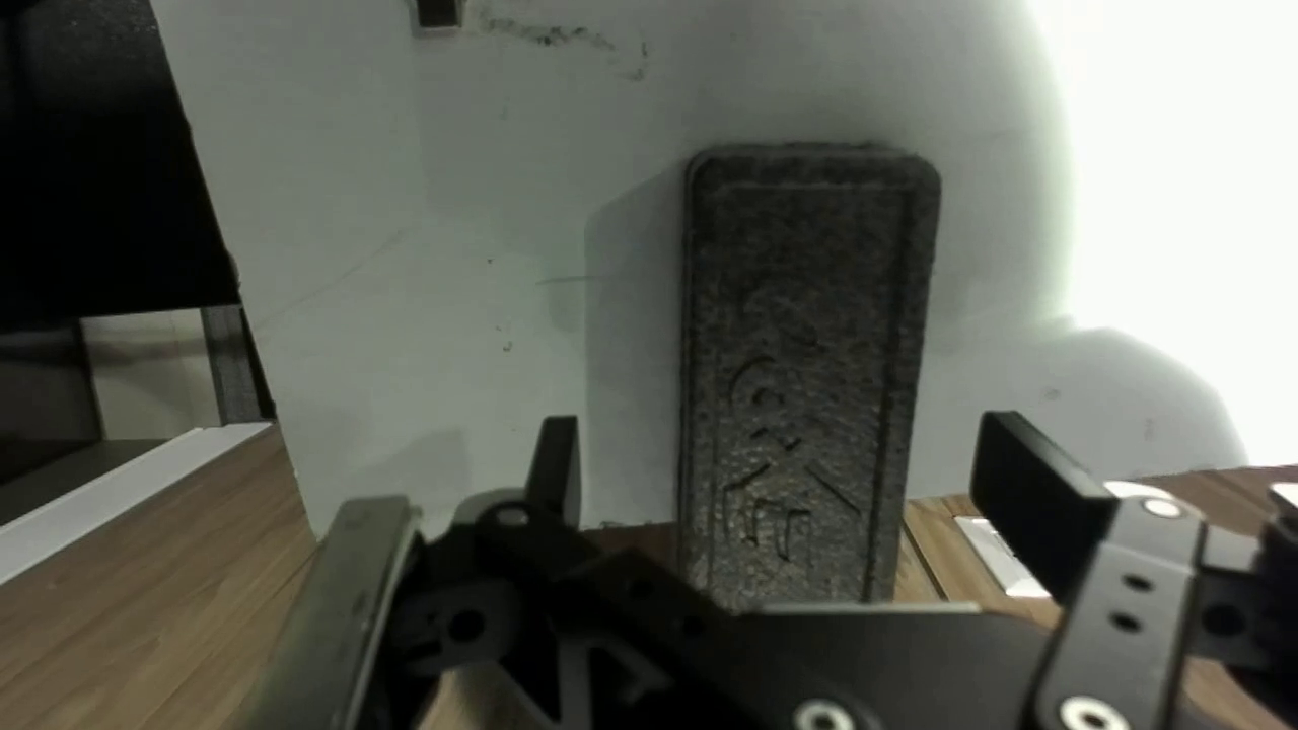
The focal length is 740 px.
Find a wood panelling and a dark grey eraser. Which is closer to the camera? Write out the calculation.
Wood panelling: at (153, 568), depth ~ 74.9 cm
Dark grey eraser: at (806, 356), depth ~ 17.2 cm
Comparison: 17.2 < 74.9
Answer: dark grey eraser
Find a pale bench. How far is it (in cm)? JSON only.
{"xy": [456, 254], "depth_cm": 18.8}
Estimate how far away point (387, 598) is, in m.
0.09
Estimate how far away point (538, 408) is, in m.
0.20
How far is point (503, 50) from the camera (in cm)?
17.4
